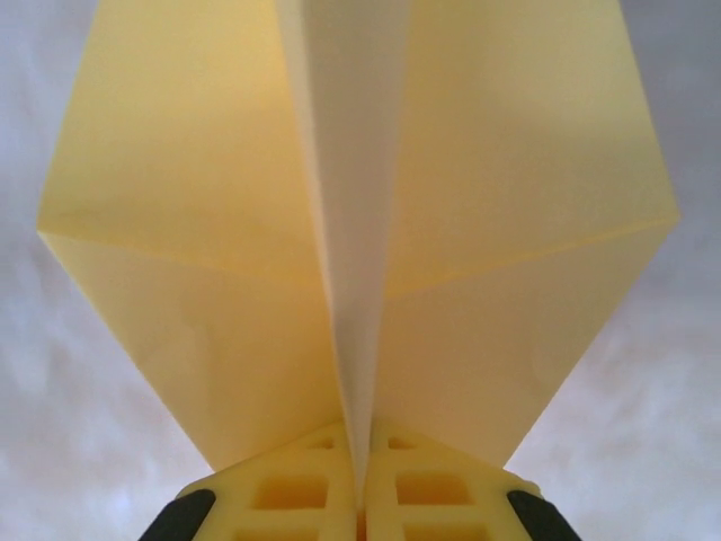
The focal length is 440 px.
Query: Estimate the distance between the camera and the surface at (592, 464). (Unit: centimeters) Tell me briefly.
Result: 14.9 centimetres, roughly.
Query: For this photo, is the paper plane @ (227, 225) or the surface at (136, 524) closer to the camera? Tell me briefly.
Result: The paper plane @ (227, 225), I think.
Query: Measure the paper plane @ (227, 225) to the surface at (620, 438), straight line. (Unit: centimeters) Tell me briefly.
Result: Just about 14.8 centimetres.
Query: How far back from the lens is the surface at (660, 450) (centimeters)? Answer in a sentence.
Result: I'd say 14.5 centimetres.
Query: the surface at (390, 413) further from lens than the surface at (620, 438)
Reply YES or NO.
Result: NO
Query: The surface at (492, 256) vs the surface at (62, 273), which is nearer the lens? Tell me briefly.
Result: the surface at (492, 256)
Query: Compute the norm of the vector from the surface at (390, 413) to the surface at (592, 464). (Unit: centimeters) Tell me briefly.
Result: Looks like 10.6 centimetres.
